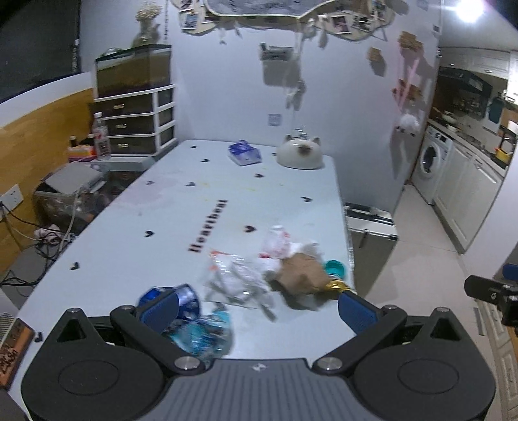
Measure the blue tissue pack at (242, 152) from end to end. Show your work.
Physical span ~ 11.7 cm
Endpoints: (228, 155), (258, 149)
Span in the image = sqrt((258 - 228)**2 + (155 - 149)**2) = 31 px
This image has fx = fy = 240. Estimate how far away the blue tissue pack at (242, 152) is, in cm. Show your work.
Depth = focal length * physical span / span in the image = 240 * 11.7 / 31 = 90.6 cm
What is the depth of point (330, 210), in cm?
68.2
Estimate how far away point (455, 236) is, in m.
1.74
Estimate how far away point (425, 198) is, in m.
2.35
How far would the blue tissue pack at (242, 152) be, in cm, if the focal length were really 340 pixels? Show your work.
Depth = focal length * physical span / span in the image = 340 * 11.7 / 31 = 128.3 cm
